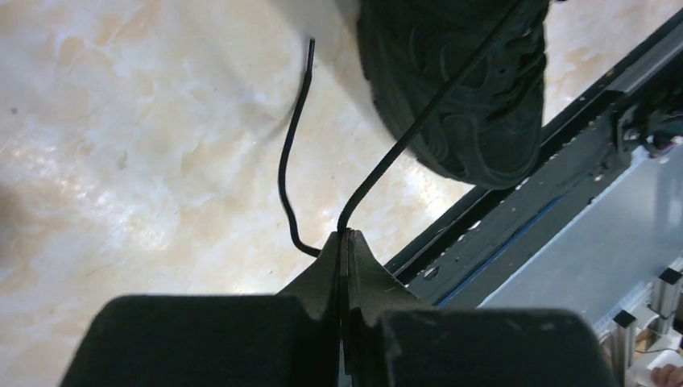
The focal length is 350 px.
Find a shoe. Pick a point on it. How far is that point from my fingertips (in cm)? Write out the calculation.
Where the fingertips would meet: pixel (347, 239), depth ~ 14.9 cm
Shoe: pixel (420, 35), depth ~ 14.2 cm
Ahead = object depth - fingertip depth = 14.2 - 14.9 = -0.7 cm
Right of the fingertips ~ 3.0 cm
Down from the fingertips ~ -8.4 cm
Total distance = sqrt(ahead**2 + right**2 + down**2) = sqrt((-0.7)**2 + 3.0**2 + (-8.4)**2) = 8.9 cm
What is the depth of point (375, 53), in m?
0.19
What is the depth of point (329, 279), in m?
0.09
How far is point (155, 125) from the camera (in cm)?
17.9
